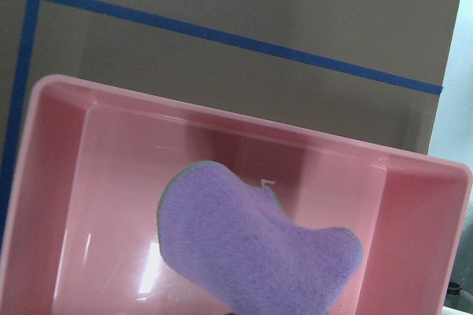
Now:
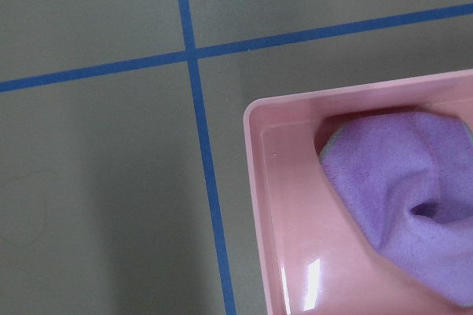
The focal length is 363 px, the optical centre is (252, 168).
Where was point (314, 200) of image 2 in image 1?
[124, 198]
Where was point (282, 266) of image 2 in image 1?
[65, 256]
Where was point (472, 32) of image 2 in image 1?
[329, 90]
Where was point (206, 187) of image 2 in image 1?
[3, 146]
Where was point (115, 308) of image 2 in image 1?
out of view
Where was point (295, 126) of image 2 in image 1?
[128, 116]
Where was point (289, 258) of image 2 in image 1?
[76, 249]
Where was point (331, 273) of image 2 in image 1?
[117, 277]
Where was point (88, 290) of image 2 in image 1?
out of view
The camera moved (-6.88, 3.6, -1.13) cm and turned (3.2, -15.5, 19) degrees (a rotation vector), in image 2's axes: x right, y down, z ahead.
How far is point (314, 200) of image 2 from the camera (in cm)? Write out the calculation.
Same point in image 1: (124, 198)
Lens distortion: small
Corrected for the turn = (124, 198) rotated by (-3.2, 15.5, -19) degrees = (244, 239)
Shift in x = 244 - 314 = -70 px
Pixels from centre = 244 - 252 = -8 px
Depth = (focal length * move right - pixels from centre * move ahead) / shift = (363 * (-6.88) - (-8) * (-1.13)) / (-70) = (-2497.44 - 9.04) / (-70) = -2506.48 / (-70) = 35.8 cm
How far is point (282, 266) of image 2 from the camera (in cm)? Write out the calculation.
Same point in image 1: (65, 256)
Lens distortion: small
Corrected for the turn = (65, 256) rotated by (-3.2, 15.5, -19) degrees = (211, 307)
Shift in x = 211 - 282 = -71 px
Pixels from centre = 211 - 252 = -41 px
Depth = (focal length * move right - pixels from centre * move ahead) / shift = (363 * (-6.88) - (-41) * (-1.13)) / (-71) = (-2497.44 - 46.33) / (-71) = -2543.77 / (-71) = 35.8 cm
